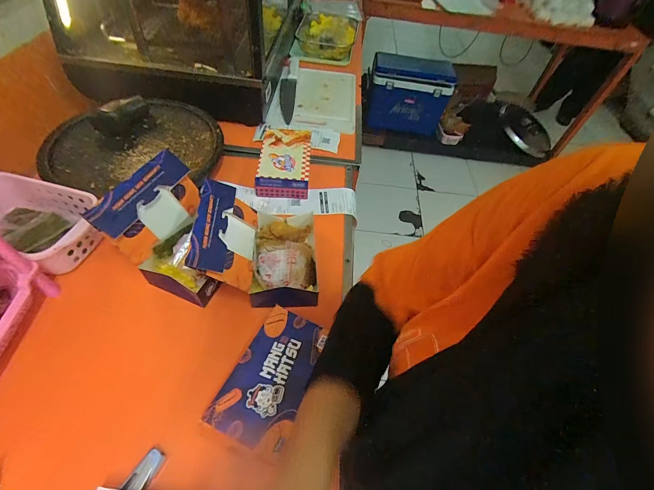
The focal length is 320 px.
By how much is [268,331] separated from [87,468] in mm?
290

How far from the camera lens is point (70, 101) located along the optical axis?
2.566 feet

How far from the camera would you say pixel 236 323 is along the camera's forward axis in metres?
0.533

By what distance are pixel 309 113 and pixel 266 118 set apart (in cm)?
13.6

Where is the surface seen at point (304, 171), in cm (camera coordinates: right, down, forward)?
(-5.0, -15.7, 67.6)

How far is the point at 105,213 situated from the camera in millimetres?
462

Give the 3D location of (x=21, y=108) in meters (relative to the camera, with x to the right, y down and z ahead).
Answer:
(-0.709, -0.316, 0.736)

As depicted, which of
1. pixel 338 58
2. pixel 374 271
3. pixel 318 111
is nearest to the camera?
pixel 374 271

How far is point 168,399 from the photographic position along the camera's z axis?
460 millimetres

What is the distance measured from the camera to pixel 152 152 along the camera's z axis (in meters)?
0.718

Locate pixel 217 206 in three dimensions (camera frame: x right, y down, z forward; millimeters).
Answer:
(-175, -62, 510)

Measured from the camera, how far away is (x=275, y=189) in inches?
26.77

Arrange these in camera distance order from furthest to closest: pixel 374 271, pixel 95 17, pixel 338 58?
pixel 338 58
pixel 95 17
pixel 374 271

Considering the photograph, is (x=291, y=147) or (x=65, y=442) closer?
(x=65, y=442)

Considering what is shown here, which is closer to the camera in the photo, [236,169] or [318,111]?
[236,169]

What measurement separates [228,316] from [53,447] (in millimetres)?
267

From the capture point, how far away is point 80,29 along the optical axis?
0.727m

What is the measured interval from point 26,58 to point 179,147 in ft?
1.228

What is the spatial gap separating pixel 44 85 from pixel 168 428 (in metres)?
0.826

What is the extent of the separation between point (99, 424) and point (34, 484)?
81 millimetres

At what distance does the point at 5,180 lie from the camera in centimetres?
57.2

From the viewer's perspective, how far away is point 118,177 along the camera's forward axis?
2.169ft

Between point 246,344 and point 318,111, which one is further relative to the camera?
point 318,111
